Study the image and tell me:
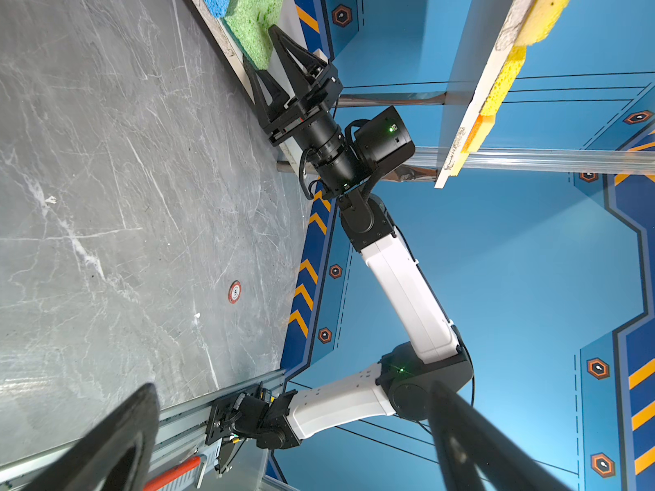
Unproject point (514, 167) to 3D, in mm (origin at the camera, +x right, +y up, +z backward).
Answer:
(563, 223, -919)

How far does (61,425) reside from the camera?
23.0cm

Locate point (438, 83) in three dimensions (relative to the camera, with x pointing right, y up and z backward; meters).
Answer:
(0.272, 0.382, -0.725)

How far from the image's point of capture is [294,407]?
19.51 inches

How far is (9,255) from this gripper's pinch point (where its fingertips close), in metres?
0.244

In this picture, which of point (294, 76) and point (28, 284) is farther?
point (294, 76)

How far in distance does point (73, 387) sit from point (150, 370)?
0.311 feet

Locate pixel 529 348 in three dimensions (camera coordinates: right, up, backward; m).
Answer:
(0.518, -0.250, -0.797)

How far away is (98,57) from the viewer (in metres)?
0.220

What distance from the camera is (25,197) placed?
0.598 feet

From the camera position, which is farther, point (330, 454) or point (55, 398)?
point (330, 454)

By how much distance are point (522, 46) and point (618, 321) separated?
0.818 meters

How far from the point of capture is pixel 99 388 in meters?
0.263

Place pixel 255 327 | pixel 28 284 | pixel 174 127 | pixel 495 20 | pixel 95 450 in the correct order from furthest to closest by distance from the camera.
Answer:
1. pixel 255 327
2. pixel 174 127
3. pixel 495 20
4. pixel 28 284
5. pixel 95 450

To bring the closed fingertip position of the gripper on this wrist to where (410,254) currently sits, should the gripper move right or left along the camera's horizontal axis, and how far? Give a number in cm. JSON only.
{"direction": "right", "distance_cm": 12.5}

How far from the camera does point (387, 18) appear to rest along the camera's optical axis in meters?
0.591

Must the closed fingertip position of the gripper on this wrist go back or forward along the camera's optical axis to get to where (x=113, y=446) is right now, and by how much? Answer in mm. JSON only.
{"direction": "back", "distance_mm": 30}

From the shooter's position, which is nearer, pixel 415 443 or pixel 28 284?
pixel 28 284

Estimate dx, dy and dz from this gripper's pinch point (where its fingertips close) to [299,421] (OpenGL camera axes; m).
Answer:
(-0.041, -0.241, -0.393)

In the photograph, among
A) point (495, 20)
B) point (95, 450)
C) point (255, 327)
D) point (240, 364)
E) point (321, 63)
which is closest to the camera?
point (95, 450)

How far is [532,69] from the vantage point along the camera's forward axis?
26.20 inches

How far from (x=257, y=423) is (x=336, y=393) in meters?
0.179

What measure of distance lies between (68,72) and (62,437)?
1.008 feet

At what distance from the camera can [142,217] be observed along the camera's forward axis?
11.31 inches

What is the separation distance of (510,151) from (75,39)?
1045 millimetres

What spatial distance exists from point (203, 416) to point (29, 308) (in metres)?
0.349

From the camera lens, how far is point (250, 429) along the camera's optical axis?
0.520 meters
